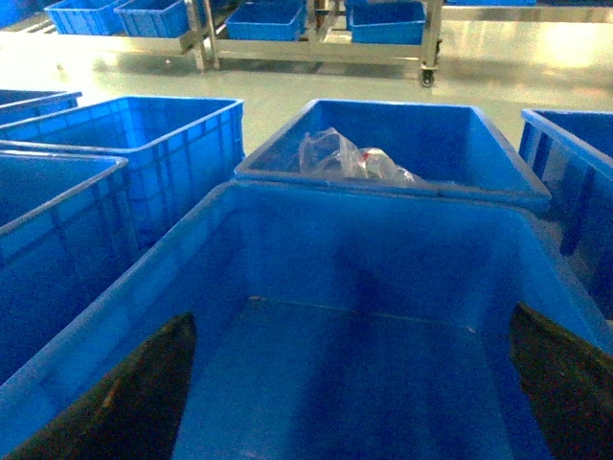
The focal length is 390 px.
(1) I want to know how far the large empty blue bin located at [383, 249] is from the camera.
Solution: About 42.6 centimeters.
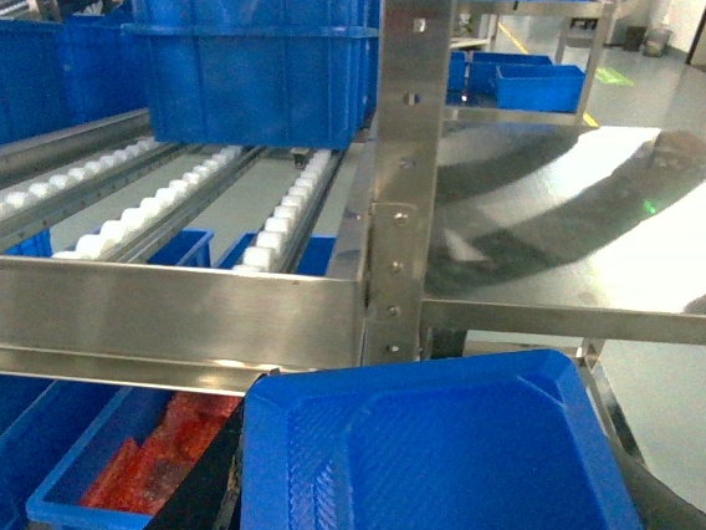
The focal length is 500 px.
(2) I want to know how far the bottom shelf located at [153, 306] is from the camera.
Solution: About 32.6 centimeters.
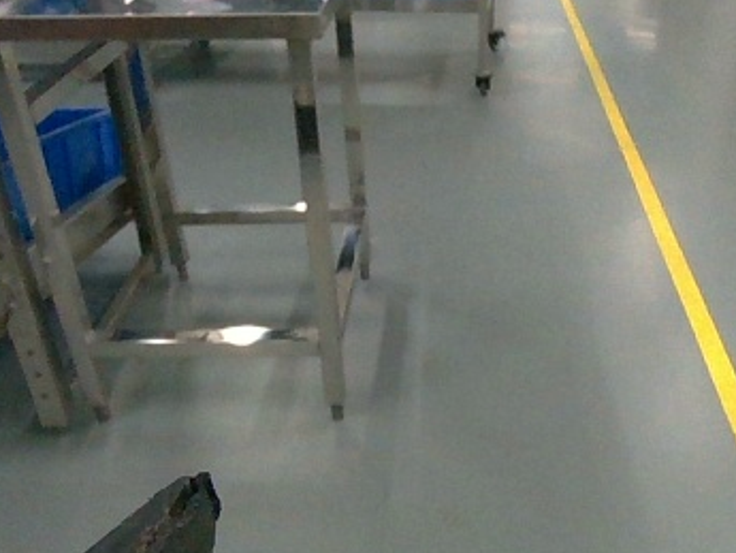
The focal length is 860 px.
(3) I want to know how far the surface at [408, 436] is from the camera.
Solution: About 163.8 centimeters.
